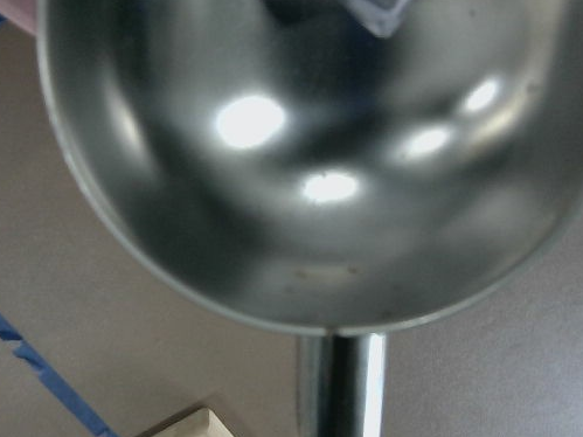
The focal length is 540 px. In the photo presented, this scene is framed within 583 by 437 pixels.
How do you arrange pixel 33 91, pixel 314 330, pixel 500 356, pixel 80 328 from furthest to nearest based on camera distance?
pixel 500 356, pixel 80 328, pixel 33 91, pixel 314 330

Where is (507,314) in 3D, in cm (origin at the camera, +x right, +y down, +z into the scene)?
(12.1, 5.4, 30.4)

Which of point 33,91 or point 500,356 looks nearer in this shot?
point 33,91

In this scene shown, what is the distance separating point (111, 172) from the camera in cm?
10.5

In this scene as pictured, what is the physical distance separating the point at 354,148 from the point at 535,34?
0.146 feet

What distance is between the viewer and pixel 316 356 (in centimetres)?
10.2

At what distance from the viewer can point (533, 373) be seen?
323 millimetres

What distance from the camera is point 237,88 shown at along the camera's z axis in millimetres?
116

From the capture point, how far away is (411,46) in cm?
11.8

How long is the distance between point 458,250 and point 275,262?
1.48 inches

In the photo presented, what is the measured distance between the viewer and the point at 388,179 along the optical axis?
11.8 centimetres

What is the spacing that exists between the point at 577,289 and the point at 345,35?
0.821 feet

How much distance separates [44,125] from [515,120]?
0.194m

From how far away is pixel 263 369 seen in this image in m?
0.296

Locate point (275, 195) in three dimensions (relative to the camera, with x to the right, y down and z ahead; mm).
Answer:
(-4, -5, 116)

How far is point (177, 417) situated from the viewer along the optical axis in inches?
11.86

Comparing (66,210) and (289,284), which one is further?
(66,210)

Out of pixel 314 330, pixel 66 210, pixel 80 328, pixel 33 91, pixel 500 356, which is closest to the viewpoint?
pixel 314 330

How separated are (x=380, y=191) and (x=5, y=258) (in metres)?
0.207

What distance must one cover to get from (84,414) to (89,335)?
0.051m

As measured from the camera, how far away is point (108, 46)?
4.15 inches

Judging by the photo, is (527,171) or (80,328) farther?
(80,328)

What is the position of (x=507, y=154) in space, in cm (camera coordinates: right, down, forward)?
(4.6, -1.4, 11.5)
